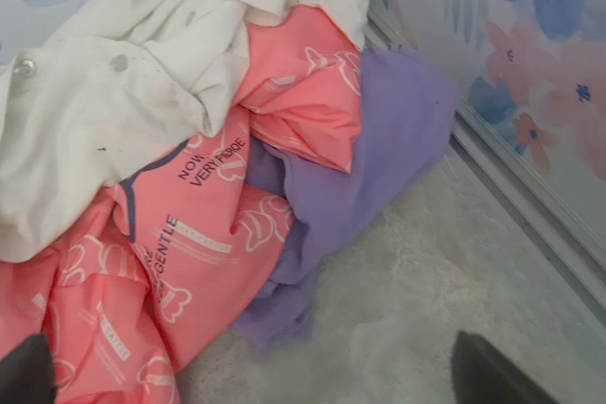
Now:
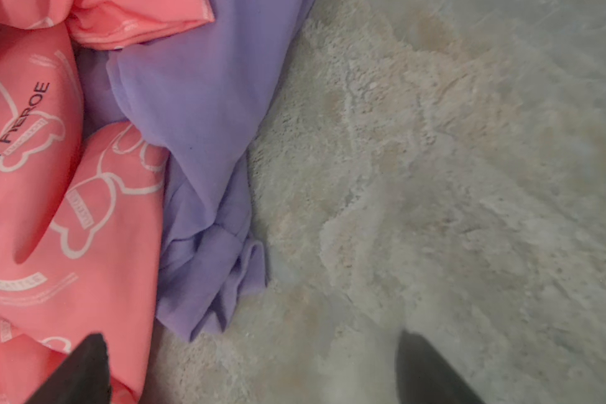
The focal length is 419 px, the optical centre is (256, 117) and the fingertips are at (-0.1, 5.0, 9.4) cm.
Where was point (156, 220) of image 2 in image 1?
[275, 260]
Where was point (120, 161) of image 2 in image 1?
[274, 213]
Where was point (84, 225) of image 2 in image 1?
[257, 236]
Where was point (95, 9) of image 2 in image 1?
[278, 119]
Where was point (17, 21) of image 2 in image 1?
[248, 101]
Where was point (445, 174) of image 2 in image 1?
[443, 331]
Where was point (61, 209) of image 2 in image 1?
[245, 218]
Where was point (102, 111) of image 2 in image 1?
[247, 175]
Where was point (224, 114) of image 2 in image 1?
[346, 227]
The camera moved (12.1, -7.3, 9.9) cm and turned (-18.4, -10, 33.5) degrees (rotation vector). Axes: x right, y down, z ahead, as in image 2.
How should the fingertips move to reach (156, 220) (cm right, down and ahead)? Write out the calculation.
Same point in image 1: (275, 260)
Lens distortion: small
With the camera's turn undone = (275, 260) rotated by (18.4, 10, -33.5) degrees = (381, 75)
Shift in x = 381 - 156 = 225 px
Pixels from centre = 381 - 256 = 125 px
Depth = (focal length * move right - pixels from centre * move ahead) / shift = (419 * 12.1 - 125 * 9.9) / 225 = (5069.9 - 1237.5) / 225 = 3832.4 / 225 = 17.0 cm
Right of the camera ≈ -4.0 cm
Down from the camera ≈ 3.9 cm
From the fingertips = (right, down, depth) - fingertips = (-4.0, 3.9, 17.0) - (-0.1, 5.0, 9.4) = (-3.9, -1.1, 7.6) cm
Is that point where the fingertips would close? no
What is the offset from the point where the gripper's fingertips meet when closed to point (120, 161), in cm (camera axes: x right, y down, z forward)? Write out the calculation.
Same point in image 1: (274, 213)
Lens distortion: small
With the camera's turn undone = (274, 213) rotated by (18.4, 10, -33.5) degrees = (357, 37)
Shift in x = 357 - 120 = 237 px
Pixels from centre = 357 - 256 = 101 px
Depth = (focal length * move right - pixels from centre * move ahead) / shift = (419 * 12.1 - 101 * 9.9) / 237 = (5069.9 - 999.9) / 237 = 4070 / 237 = 17.2 cm
Right of the camera = (x - centre x) * depth / focal length = (120 - 256) * 17.2 / 419 = -5.6 cm
Down from the camera = (y - centre y) * depth / focal length = (161 - 117) * 17.2 / 419 = 1.8 cm
From the fingertips = (right, down, depth) - fingertips = (-5.6, 1.8, 17.2) - (-0.1, 5.0, 9.4) = (-5.5, -3.2, 7.8) cm
Is that point where the fingertips would close? no
